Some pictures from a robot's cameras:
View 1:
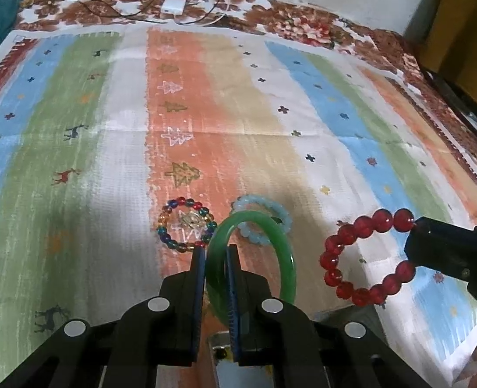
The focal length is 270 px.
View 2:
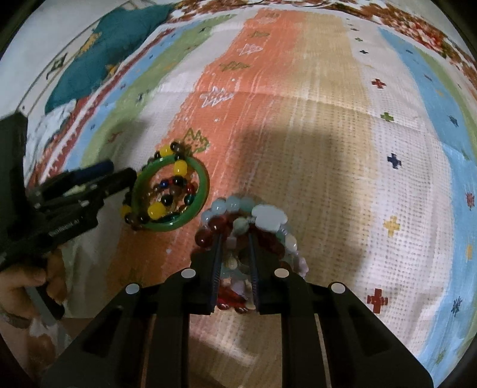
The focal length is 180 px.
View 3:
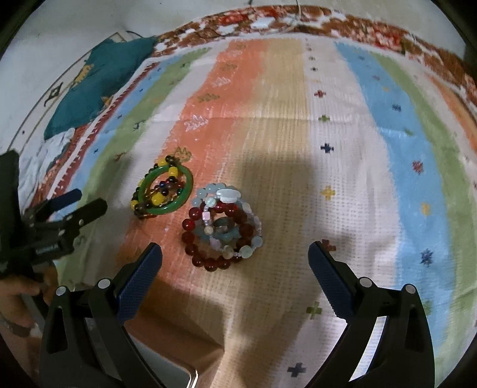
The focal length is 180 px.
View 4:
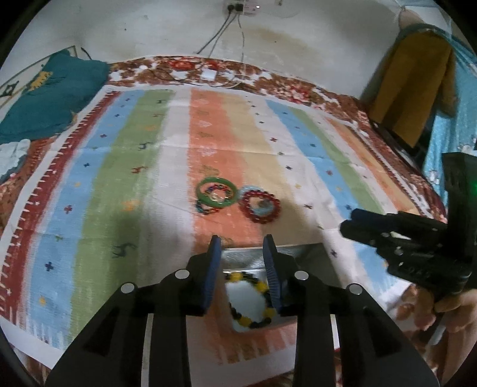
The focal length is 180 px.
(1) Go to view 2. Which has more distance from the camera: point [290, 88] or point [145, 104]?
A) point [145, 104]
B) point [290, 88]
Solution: A
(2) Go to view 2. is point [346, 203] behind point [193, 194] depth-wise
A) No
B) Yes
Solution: A
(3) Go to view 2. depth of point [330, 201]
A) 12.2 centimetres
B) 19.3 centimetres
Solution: A
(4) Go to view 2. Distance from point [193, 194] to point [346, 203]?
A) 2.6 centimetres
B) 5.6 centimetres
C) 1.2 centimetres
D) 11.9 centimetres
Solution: D
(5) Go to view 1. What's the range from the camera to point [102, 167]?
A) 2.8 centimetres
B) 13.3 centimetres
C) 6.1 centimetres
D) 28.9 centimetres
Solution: D
